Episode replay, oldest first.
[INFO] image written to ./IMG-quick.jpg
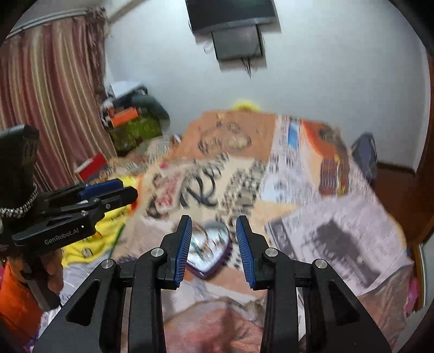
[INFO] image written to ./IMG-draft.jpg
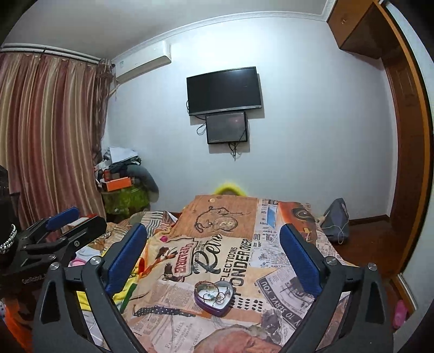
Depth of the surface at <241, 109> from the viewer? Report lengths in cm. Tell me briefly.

Somewhere near 148.2 centimetres.

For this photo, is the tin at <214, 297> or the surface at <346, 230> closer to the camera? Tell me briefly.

It's the tin at <214, 297>.

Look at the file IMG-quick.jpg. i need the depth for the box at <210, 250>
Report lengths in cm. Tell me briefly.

Estimated at 25.5 centimetres.

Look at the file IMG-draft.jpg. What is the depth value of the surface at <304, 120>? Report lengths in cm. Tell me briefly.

Estimated at 137.4 centimetres.

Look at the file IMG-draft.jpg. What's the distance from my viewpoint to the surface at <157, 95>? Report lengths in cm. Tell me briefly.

The surface at <157, 95> sits about 175.3 centimetres away.

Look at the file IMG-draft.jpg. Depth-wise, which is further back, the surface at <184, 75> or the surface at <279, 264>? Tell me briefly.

My answer is the surface at <184, 75>.

